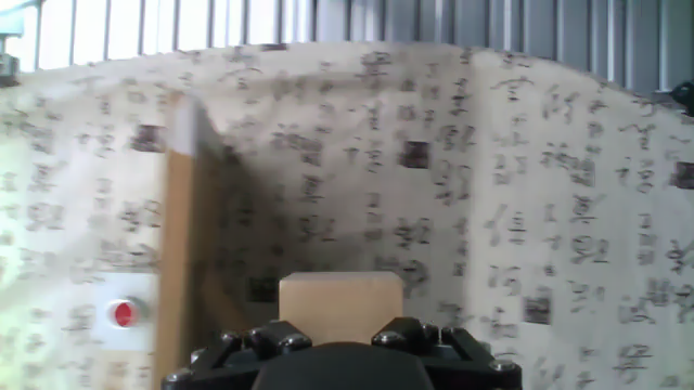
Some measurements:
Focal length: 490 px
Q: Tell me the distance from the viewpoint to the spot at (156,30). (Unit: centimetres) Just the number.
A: 54.3
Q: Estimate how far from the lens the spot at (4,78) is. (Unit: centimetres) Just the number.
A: 50.6
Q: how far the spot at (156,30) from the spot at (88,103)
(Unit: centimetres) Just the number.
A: 11.0
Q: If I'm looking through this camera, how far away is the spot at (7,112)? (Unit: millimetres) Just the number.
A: 508
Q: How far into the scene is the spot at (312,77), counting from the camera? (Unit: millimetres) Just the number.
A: 510
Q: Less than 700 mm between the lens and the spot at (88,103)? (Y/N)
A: Y
